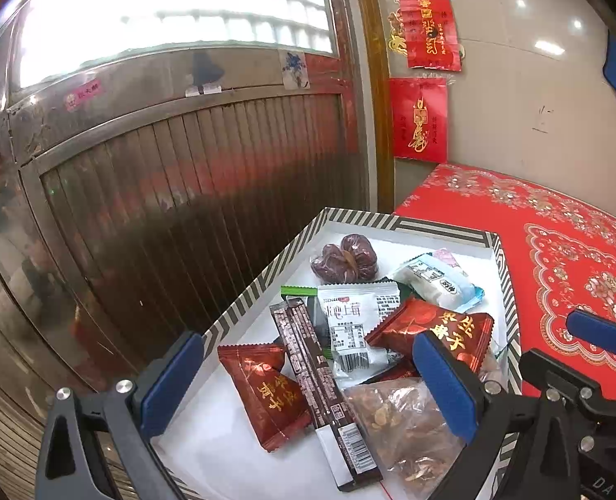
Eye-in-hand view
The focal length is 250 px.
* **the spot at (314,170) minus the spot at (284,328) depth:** 0.35 m
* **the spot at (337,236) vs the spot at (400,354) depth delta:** 0.17 m
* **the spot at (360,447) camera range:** 0.11 m
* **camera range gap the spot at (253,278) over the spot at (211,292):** 0.07 m
